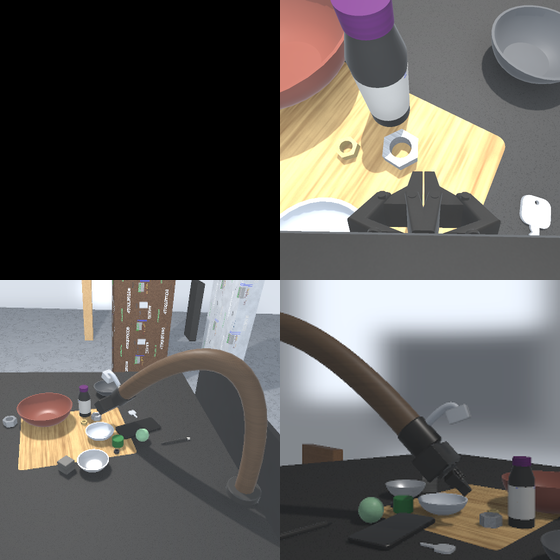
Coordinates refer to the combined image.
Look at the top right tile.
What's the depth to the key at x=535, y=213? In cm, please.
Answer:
Estimated at 15.6 centimeters.
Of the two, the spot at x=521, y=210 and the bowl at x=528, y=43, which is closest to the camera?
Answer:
the spot at x=521, y=210
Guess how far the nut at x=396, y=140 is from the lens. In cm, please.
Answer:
The nut at x=396, y=140 sits about 16.9 centimeters away.
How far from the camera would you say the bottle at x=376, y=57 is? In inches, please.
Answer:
4.0 inches, roughly.
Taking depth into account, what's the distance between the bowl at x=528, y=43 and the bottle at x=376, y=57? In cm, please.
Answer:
Looks like 22.4 centimeters.
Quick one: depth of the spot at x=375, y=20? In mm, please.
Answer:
About 85 millimeters from the camera.
